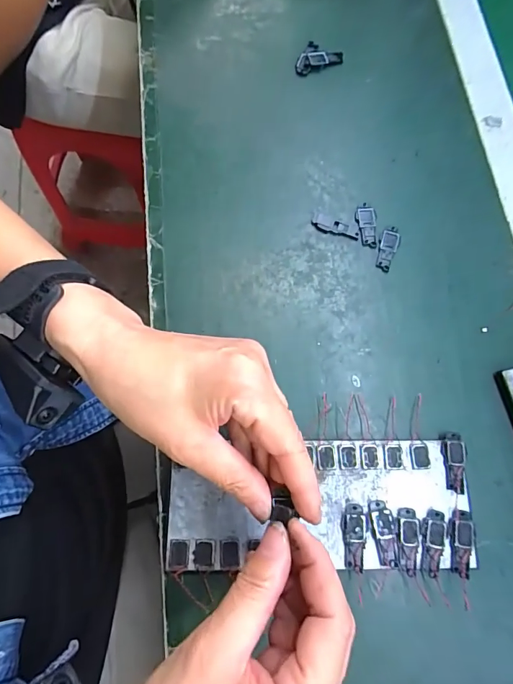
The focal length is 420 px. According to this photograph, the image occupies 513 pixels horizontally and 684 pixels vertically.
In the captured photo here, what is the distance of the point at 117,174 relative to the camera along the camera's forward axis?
1167 millimetres

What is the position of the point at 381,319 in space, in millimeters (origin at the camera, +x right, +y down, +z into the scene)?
(98, -18, 324)

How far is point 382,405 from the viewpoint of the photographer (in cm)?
30.7

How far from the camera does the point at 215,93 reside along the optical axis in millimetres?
380

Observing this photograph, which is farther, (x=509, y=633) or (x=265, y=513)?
(x=509, y=633)

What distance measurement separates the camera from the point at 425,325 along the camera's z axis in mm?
323

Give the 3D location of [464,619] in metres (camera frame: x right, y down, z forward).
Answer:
(0.134, 0.179, 0.271)

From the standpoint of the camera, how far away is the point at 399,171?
14.17 inches

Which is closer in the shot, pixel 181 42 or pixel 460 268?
pixel 460 268

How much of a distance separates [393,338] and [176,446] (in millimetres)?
192

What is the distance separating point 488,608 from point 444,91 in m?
0.43

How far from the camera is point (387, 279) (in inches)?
13.16

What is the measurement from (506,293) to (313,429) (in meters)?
0.19

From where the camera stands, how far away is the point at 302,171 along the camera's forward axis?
0.36 m

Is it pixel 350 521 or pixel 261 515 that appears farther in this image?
pixel 350 521

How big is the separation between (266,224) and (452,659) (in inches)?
13.01

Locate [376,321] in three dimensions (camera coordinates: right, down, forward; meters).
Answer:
(0.093, -0.016, 0.324)

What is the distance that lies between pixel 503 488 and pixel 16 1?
626 millimetres

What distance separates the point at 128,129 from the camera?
66.4 centimetres

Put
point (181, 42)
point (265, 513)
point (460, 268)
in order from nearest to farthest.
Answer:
point (265, 513)
point (460, 268)
point (181, 42)

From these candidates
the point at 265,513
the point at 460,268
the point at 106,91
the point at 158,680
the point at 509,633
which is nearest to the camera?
the point at 158,680

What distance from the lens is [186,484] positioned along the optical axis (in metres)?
0.28

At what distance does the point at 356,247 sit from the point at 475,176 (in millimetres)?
136
